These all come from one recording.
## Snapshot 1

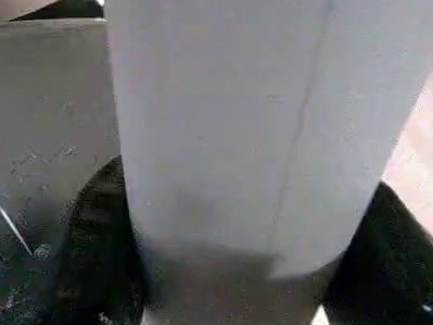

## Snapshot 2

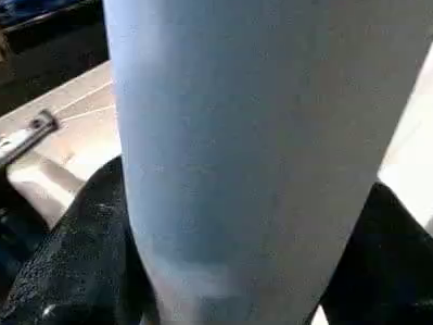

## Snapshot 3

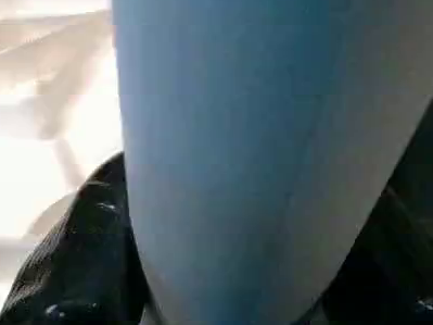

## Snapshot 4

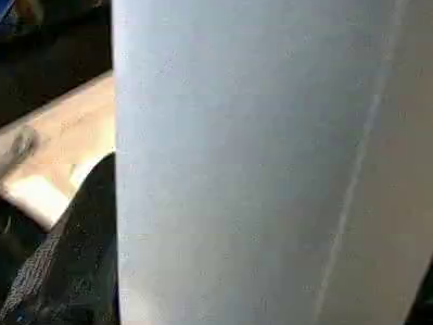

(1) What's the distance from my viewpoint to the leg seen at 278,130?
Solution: Estimated at 48 millimetres.
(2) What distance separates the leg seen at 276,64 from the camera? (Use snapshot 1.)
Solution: It's about 49 millimetres away.
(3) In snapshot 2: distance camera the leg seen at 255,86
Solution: It's roughly 48 millimetres from the lens.
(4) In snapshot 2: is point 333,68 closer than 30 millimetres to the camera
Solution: no
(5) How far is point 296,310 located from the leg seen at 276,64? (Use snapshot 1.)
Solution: Around 53 millimetres, point to point.
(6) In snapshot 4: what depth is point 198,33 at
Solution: Its depth is about 46 millimetres.
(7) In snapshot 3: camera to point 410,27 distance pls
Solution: About 45 millimetres from the camera.
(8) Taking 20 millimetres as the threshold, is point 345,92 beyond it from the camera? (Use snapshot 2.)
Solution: yes
